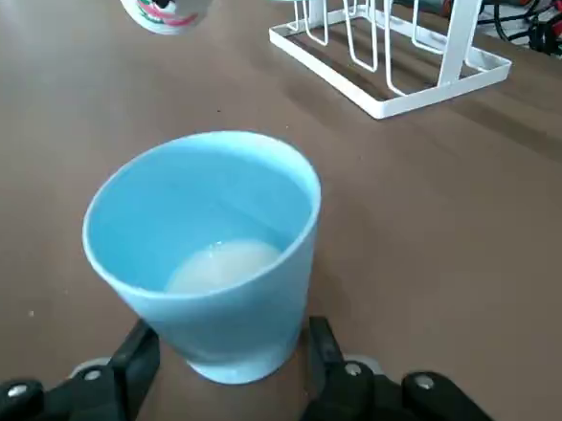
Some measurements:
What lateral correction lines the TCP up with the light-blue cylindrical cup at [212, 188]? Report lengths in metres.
Something like 0.011 metres left.

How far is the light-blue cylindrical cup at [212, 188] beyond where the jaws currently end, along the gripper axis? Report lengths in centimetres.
About 1.2 centimetres.

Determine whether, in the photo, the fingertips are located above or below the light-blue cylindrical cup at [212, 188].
The fingertips appear below the light-blue cylindrical cup at [212, 188] in the photo.

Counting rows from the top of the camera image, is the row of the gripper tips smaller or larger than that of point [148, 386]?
The row number is smaller for the gripper tips.

